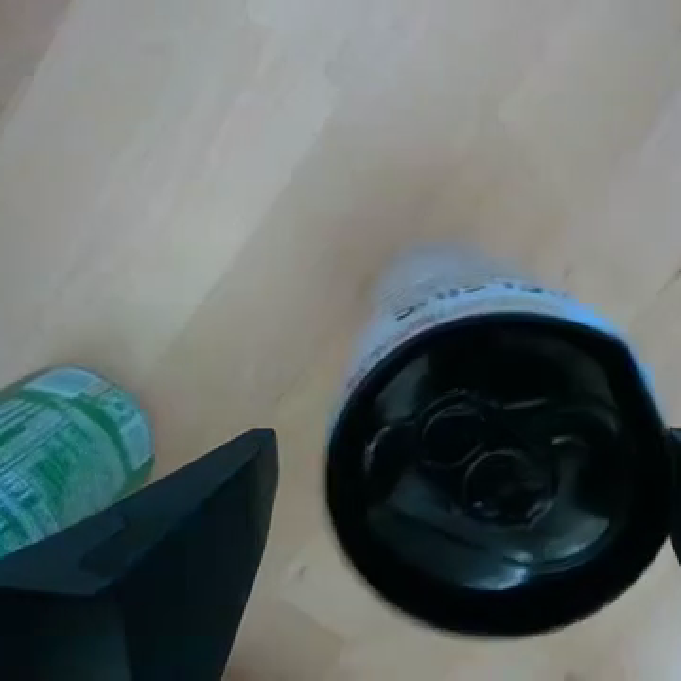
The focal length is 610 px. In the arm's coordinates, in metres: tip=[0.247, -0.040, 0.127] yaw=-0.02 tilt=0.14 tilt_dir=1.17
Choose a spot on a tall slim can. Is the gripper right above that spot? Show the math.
Tall slim can: pixel (496, 454)
Going straight down, the gripper lands at: (459, 453)
Error right in the image ≈ 0.005 m
Error up in the image ≈ 0.004 m
Image right, in the arm's axes = (cos(yaw), sin(yaw)) = (cos(-0.02), sin(-0.02)) = (1.000, -0.020)
Image up, in the arm's axes = (-sin(yaw), cos(yaw)) = (0.020, 1.000)
Move = error right × image right + error up × image up = 0.005 × (1.000, -0.020) + 0.004 × (0.020, 1.000) = (0.005, 0.004) m
New position = tip + move = (0.247, -0.040) + (0.005, 0.004) = (0.252, -0.036) m
Length of the move = √(0.005² + 0.004²) = 0.006 m
Lined up (within 0.02 m)? 0.006 < 0.02, so yes
